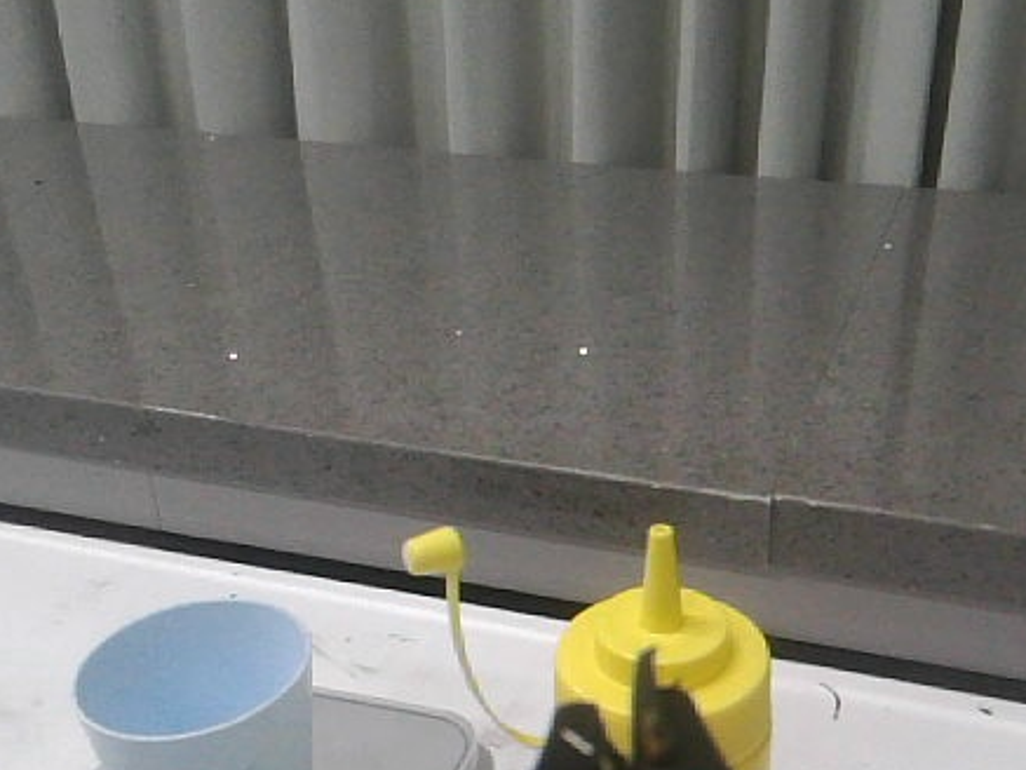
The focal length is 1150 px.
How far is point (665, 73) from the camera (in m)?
1.148
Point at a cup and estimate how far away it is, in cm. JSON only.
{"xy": [193, 698], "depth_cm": 41.6}
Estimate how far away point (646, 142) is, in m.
1.180
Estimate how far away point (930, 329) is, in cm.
74.5
